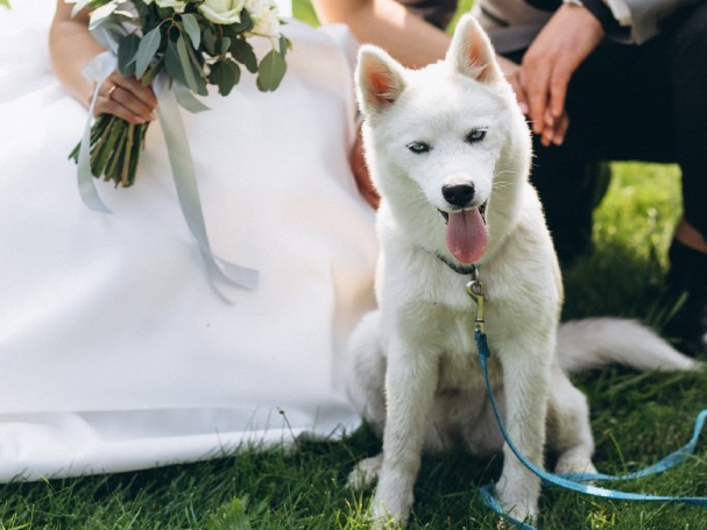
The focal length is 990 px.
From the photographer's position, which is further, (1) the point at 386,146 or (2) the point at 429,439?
(2) the point at 429,439

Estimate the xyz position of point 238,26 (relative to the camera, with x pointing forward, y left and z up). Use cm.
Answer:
(229, 27, 55)

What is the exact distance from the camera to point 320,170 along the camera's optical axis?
2.74 meters

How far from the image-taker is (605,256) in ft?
11.3

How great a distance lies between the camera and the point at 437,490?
95.2 inches

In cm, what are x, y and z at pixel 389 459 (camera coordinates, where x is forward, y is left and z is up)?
(233, -8, -45)

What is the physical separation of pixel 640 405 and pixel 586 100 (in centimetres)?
94

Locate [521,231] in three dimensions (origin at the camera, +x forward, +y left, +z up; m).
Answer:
(2.22, -0.38, 0.08)

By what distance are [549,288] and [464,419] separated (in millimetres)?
465

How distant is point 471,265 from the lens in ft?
7.15

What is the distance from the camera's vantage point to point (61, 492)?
2.36 metres

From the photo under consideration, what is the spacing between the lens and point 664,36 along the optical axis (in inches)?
115

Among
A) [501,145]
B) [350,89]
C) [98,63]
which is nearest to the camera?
[501,145]

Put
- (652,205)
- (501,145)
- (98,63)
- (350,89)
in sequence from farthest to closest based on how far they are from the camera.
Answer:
(652,205) → (350,89) → (98,63) → (501,145)

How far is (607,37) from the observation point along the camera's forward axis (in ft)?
9.59

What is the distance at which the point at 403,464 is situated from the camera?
7.62 ft

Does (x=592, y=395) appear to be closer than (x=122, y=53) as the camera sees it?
No

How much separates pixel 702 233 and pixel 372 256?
100 centimetres

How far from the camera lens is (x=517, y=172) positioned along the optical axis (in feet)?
6.96

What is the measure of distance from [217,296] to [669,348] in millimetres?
1279

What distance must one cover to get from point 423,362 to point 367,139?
0.53m

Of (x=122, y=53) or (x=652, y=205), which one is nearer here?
(x=122, y=53)

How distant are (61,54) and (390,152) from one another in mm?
1088
